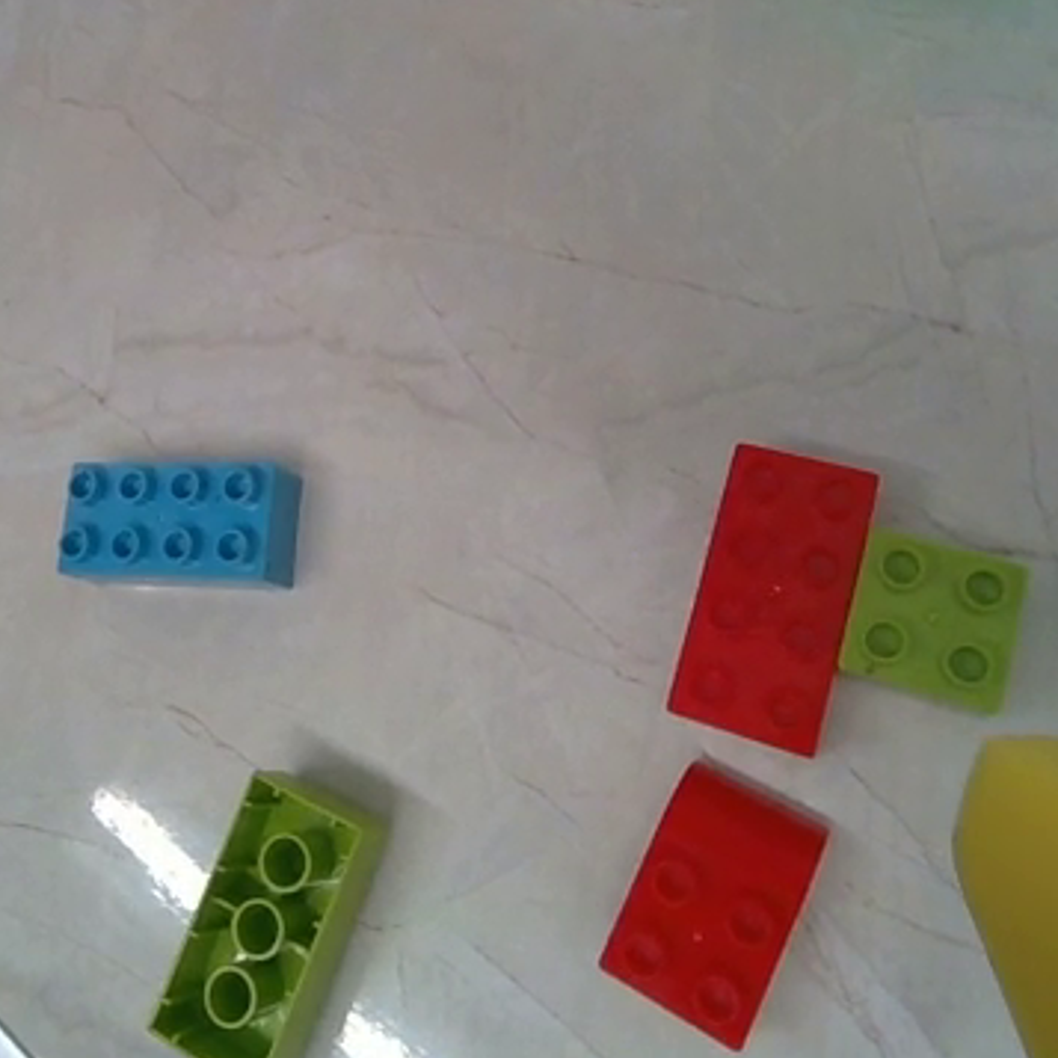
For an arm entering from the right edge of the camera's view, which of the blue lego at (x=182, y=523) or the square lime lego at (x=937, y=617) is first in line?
the square lime lego
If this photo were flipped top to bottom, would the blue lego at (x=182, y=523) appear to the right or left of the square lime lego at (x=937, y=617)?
left
